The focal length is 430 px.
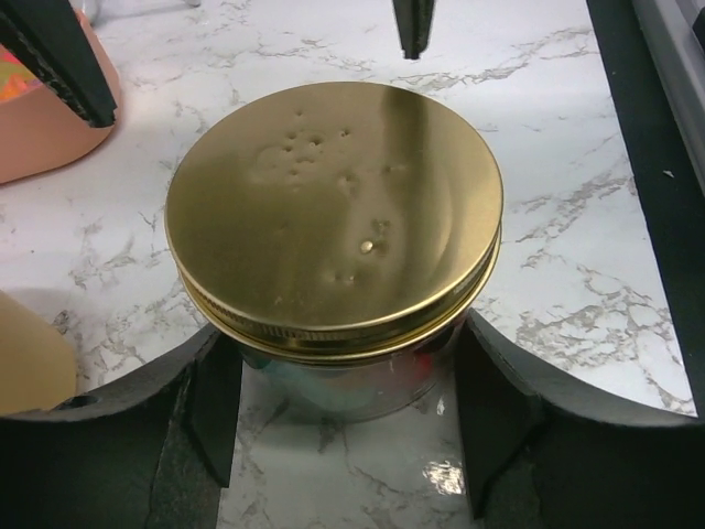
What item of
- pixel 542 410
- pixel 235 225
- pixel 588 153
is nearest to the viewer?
pixel 542 410

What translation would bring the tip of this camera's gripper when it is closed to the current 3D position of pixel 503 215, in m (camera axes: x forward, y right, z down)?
(0.032, 0.063, -0.040)

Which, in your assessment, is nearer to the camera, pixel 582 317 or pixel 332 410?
pixel 332 410

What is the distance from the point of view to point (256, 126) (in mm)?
114

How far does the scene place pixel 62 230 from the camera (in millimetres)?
203

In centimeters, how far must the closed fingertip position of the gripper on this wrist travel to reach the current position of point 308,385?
4.3

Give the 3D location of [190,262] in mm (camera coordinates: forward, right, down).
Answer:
(91, -35, -1)

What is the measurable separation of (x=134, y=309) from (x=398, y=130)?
0.130m

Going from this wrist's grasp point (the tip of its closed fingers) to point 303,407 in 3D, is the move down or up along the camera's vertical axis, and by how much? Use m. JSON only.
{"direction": "down", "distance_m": 0.027}

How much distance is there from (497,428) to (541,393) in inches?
0.81

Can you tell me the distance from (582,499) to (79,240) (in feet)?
0.709

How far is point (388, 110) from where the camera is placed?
0.373 feet

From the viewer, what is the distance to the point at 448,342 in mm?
120

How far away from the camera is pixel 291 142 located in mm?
109

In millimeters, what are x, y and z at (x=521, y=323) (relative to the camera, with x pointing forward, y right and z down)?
(153, 58, 20)

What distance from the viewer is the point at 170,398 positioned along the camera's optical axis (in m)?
0.078

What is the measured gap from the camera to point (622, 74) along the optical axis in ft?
0.794

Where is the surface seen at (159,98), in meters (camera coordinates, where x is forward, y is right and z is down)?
(0.259, -0.120, -0.101)

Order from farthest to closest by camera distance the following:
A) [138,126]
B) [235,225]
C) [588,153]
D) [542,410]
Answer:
[138,126]
[588,153]
[235,225]
[542,410]

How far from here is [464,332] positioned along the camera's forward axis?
126mm

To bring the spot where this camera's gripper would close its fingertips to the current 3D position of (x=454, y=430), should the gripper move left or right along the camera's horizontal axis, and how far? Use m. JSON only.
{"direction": "right", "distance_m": 0.032}

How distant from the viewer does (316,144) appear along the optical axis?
108mm

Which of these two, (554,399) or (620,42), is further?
(620,42)

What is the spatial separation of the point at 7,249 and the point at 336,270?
0.195 m

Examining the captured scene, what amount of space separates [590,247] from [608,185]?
1.42 inches

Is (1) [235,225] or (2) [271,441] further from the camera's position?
(2) [271,441]

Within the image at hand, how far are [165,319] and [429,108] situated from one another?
126 mm
